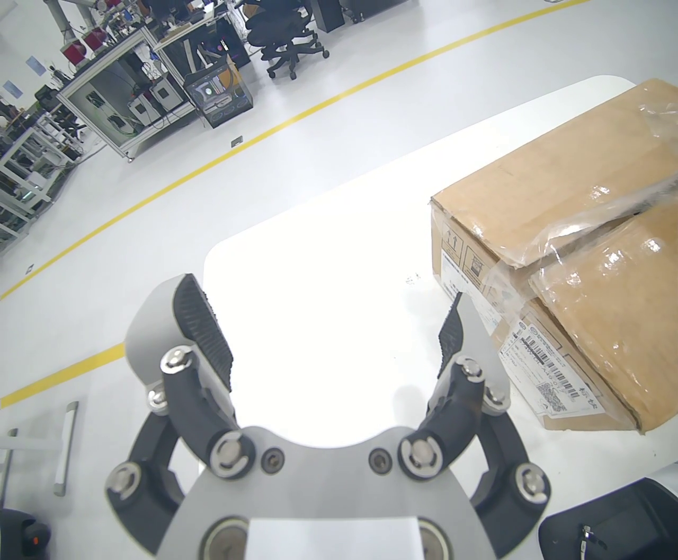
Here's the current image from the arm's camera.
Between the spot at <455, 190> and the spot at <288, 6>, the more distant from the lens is the spot at <288, 6>.
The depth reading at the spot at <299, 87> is 7 ft.
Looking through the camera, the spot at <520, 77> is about 5 ft away.
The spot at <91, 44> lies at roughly 8 ft from the camera.
